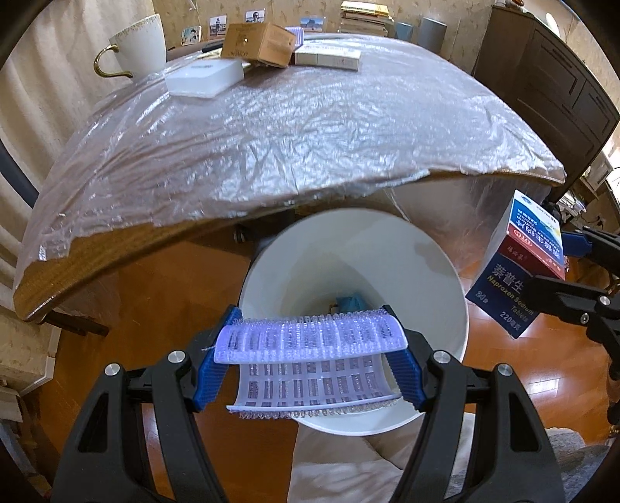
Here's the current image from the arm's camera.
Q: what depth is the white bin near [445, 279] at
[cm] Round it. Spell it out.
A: twenty-seven centimetres
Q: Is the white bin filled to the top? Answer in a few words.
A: No, it's mostly empty
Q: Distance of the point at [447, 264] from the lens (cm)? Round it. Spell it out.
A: twenty-six centimetres
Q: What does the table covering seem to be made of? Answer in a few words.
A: Thin clear plastic
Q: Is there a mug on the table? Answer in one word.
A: Yes
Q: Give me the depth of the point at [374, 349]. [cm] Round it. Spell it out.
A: eight centimetres
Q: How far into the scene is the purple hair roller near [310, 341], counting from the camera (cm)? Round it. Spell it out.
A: eight centimetres
